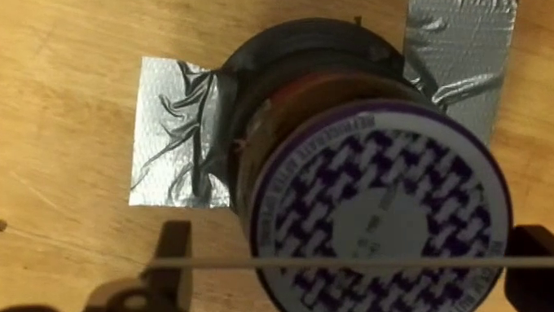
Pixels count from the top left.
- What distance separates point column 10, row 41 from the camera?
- 262 mm
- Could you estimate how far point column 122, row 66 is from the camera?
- 268 mm
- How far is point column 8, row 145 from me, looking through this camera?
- 273 mm
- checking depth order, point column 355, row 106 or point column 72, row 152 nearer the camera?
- Point column 355, row 106
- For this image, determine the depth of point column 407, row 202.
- 147 mm
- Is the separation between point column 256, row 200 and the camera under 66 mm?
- No
